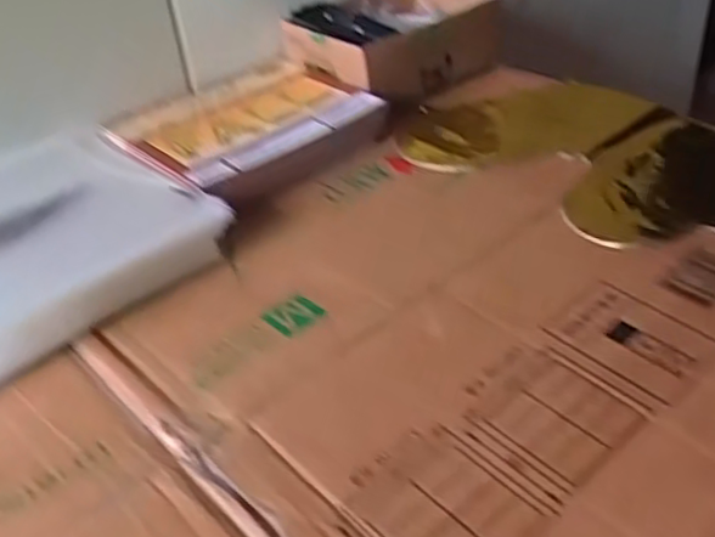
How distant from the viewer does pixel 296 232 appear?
0.60m

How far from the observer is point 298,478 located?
0.41 metres

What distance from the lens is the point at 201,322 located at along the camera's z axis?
52.3 centimetres

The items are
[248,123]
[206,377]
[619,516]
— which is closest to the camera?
[619,516]

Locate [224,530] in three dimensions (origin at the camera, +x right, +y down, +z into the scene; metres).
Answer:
(-0.066, 0.130, 0.395)

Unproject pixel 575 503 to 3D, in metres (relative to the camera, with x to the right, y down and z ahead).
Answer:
(0.110, 0.118, 0.392)

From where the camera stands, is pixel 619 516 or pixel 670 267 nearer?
pixel 619 516

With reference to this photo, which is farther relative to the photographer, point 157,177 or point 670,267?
point 157,177

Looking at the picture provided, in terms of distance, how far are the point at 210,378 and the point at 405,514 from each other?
0.506ft

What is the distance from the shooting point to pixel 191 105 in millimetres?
732

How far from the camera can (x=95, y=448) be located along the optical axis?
448 millimetres

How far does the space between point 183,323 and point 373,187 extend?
20.3 centimetres

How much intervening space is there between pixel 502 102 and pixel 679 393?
39.2 cm

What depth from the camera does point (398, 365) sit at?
0.48m

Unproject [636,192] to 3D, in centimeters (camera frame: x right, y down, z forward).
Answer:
(21.7, -5.9, 60.2)

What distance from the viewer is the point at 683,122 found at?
0.69 meters

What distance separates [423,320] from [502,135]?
0.982ft

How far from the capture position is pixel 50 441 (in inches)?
17.91

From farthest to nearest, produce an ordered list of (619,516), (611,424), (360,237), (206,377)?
1. (360,237)
2. (206,377)
3. (611,424)
4. (619,516)

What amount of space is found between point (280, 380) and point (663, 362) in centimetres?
22.9

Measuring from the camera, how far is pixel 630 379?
0.45 metres

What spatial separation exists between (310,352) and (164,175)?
0.23 meters
